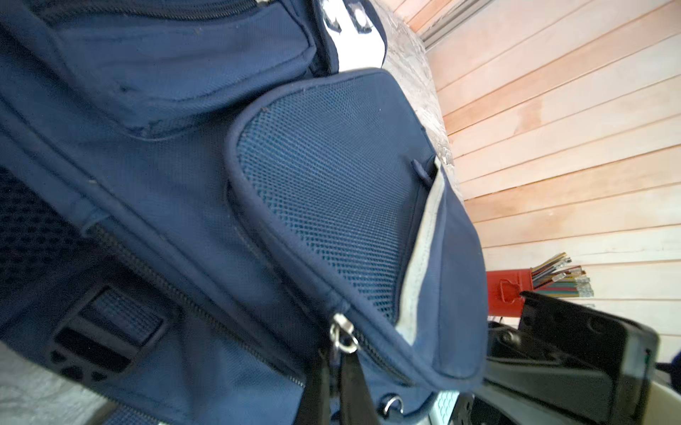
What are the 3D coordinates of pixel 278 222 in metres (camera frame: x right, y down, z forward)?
(-0.018, 0.001, 0.079)

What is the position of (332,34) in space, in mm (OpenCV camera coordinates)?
(-1, -125, 172)

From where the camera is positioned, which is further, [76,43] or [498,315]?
[498,315]

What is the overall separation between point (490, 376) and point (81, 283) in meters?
0.19

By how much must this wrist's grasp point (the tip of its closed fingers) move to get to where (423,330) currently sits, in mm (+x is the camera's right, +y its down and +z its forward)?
(37, -8, 3)

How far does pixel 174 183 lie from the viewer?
81 millimetres

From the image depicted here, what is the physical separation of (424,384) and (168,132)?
127mm

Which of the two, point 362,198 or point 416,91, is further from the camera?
point 416,91

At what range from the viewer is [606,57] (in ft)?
1.62

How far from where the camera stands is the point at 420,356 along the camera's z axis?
0.09 metres

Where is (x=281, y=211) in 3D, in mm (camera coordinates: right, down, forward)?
(-18, -2, 82)

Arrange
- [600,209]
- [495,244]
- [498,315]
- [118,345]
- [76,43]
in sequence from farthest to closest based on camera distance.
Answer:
[495,244] → [600,209] → [498,315] → [118,345] → [76,43]

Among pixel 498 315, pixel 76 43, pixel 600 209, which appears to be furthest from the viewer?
pixel 600 209

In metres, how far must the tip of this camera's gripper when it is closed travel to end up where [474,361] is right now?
0.07

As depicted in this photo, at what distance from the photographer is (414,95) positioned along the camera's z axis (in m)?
0.53

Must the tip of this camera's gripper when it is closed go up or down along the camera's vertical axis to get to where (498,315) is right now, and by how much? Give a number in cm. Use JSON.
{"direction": "down", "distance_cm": 13.8}

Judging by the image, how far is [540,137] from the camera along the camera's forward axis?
1.898 feet

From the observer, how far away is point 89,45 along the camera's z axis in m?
0.07

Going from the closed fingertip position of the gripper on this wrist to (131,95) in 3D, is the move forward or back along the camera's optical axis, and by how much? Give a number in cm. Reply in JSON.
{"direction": "back", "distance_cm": 1.9}

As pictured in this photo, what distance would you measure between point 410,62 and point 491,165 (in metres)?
0.34

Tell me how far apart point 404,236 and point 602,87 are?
2.329 feet

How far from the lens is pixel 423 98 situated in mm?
564

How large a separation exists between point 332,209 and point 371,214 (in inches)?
0.89

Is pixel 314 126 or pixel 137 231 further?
pixel 314 126

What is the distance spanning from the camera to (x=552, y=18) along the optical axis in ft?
1.75

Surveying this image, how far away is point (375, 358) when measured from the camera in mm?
83

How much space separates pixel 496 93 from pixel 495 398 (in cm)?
72.5
